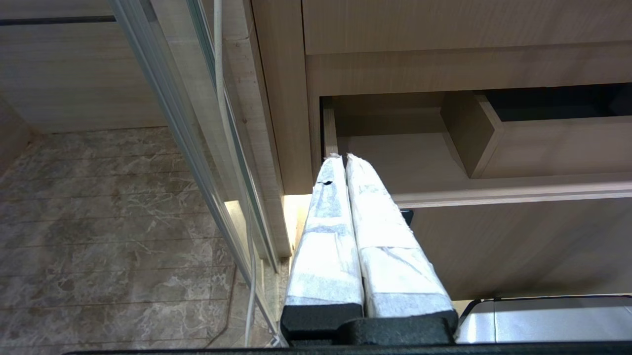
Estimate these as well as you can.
(1) Would you say the point at 93,317 sits under 1300 millimetres away from the camera? Reply YES or NO.
Solution: YES.
(2) How far apart, point to point, are the point at 191,318 and the point at 281,97? A rough figure will do.
Solution: 503 millimetres.
(3) Check the photo: how much farther is the point at 191,318 than the point at 559,205? A rough figure will do.
Solution: 364 millimetres.
